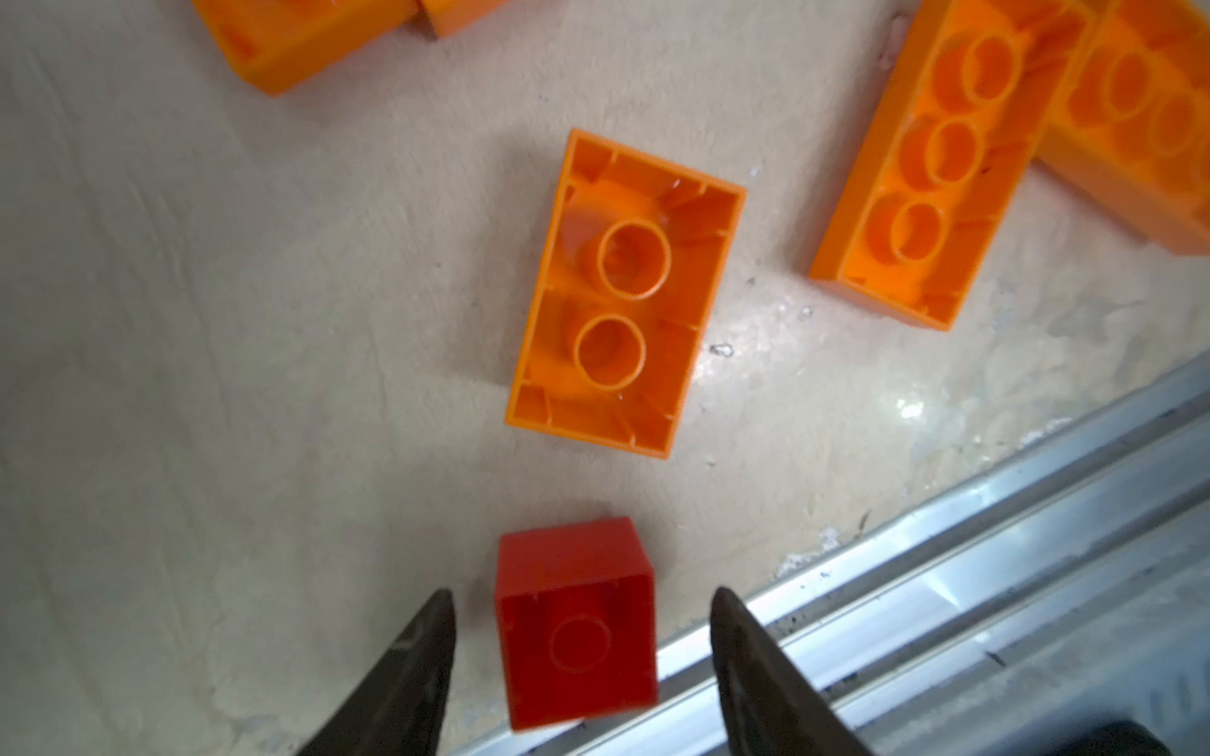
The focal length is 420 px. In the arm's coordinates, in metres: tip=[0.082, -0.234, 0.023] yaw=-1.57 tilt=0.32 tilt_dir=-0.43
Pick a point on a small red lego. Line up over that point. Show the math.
Small red lego: pixel (575, 608)
Going straight down, the gripper lands at: (578, 609)
Error right in the picture ≈ -0.002 m
Error up in the picture ≈ 0.006 m
Picture right, in the arm's axes = (cos(yaw), sin(yaw)) = (cos(-1.57), sin(-1.57)) = (0.001, -1.000)
Picture up, in the arm's axes = (-sin(yaw), cos(yaw)) = (1.000, 0.001)
Move = error right × picture right + error up × picture up = -0.002 × (0.001, -1.000) + 0.006 × (1.000, 0.001) = (0.006, 0.002) m
Target = tip + move = (0.082, -0.234) + (0.006, 0.002) = (0.088, -0.232) m
Distance to move = √(0.006² + 0.002²) = 0.006 m
Lined up already (within 0.02 m)? 0.006 < 0.02, so yes
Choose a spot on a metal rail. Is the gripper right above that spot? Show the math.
Metal rail: pixel (982, 589)
Going straight down, the gripper lands at: (578, 609)
Error right in the picture ≈ 0.127 m
Error up in the picture ≈ -0.020 m (measured parallel to the ground, though from here the point appears above the landing spot)
Picture right, in the arm's axes = (cos(yaw), sin(yaw)) = (cos(-1.57), sin(-1.57)) = (0.001, -1.000)
Picture up, in the arm's axes = (-sin(yaw), cos(yaw)) = (1.000, 0.001)
Move = error right × picture right + error up × picture up = 0.127 × (0.001, -1.000) + (-0.020) × (1.000, 0.001) = (-0.020, -0.127) m
Target = tip + move = (0.082, -0.234) + (-0.020, -0.127) = (0.062, -0.361) m
Distance to move = √((-0.020)² + (-0.127)²) = 0.129 m
Lined up (within 0.02 m)? 0.129 ≥ 0.02, so no
